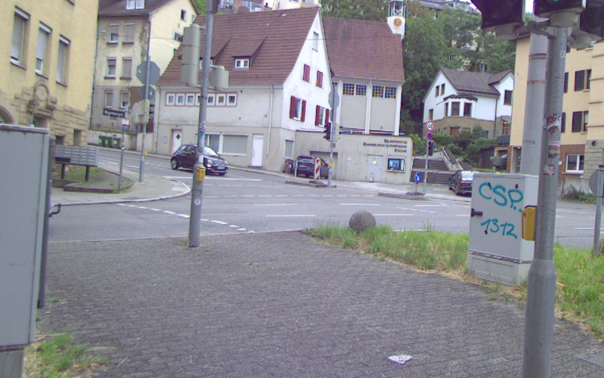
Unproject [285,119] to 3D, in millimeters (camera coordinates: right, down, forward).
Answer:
(-1258, -4970, 40016)

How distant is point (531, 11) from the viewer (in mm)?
3005

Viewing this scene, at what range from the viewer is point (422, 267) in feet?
23.6

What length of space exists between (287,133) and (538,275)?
113ft

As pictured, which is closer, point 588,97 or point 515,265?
point 515,265

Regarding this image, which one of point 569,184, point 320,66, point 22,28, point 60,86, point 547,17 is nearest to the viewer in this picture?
point 547,17

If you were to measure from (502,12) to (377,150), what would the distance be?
3667 centimetres

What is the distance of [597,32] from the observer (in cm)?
329

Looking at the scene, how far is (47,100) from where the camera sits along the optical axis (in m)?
20.2

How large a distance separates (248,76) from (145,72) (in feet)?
63.2

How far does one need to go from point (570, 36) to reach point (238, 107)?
38456 millimetres

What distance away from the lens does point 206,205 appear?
13.4 meters

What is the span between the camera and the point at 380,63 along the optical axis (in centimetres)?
5728

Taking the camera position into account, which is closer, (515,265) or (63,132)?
(515,265)

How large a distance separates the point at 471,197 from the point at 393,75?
5060 cm

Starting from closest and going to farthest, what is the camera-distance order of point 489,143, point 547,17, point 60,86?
1. point 547,17
2. point 60,86
3. point 489,143

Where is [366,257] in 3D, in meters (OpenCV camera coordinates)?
(0.91, 0.93, 7.61)

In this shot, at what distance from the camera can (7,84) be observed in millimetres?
17597

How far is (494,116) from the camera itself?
204ft

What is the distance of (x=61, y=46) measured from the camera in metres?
21.8

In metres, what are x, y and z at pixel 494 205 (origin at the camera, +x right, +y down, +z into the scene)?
(2.39, 0.19, 6.63)

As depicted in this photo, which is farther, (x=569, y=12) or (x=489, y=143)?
(x=489, y=143)

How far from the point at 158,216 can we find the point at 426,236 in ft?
18.2
